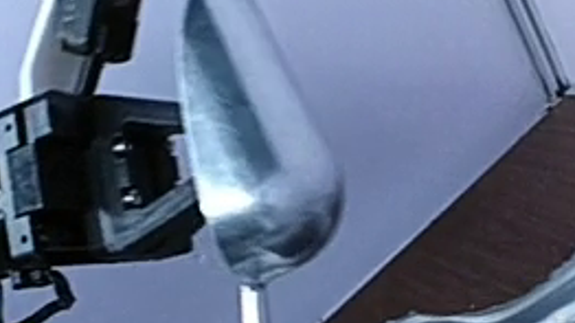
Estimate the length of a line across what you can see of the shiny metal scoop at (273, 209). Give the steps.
Actual size ≈ 4.4 cm
Opposite edges: (209, 222), (340, 196)
Size in the image = √((340 − 209)² + (222 − 196)²) = 134 px
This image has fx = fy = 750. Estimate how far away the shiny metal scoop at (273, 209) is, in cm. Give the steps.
Depth = focal length × actual size / size in the image = 750 × 4.4 / 134 = 24.6 cm
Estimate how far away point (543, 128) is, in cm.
89.5
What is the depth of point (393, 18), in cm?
84.6
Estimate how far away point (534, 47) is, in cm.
94.1
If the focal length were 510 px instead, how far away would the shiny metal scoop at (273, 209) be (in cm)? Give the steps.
Depth = focal length × actual size / size in the image = 510 × 4.4 / 134 = 16.7 cm
